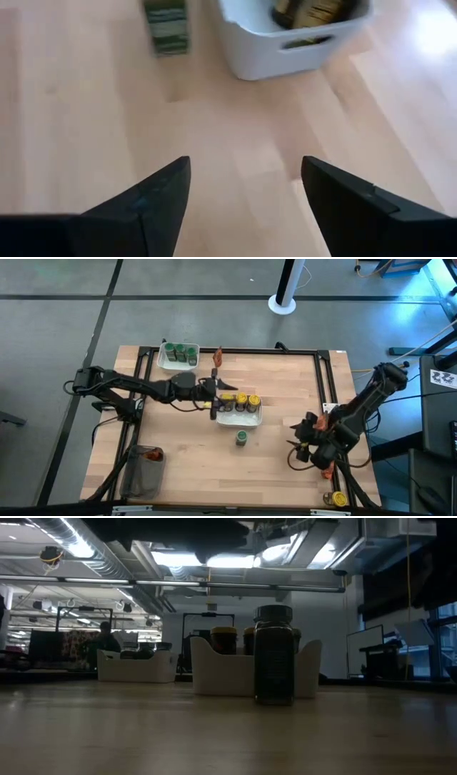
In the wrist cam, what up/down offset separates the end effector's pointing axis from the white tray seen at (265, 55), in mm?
A correction of 44 mm up.
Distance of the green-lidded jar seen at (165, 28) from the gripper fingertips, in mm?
The gap is 178 mm.
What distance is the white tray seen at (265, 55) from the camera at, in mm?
It's 213 mm away.
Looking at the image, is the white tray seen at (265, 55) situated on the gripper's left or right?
Right, judging by the image.
